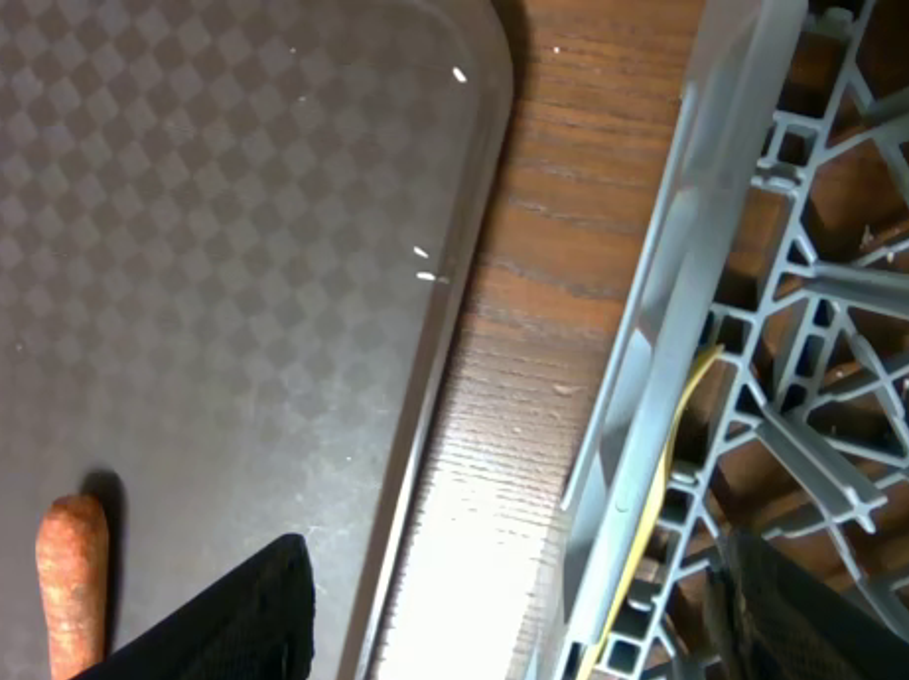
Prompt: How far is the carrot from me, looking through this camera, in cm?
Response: 27.7

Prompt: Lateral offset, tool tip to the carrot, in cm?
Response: left by 18.9

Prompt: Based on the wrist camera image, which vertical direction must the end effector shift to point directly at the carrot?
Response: down

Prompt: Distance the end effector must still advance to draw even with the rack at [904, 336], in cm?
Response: 13.4

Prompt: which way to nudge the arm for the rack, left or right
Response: right

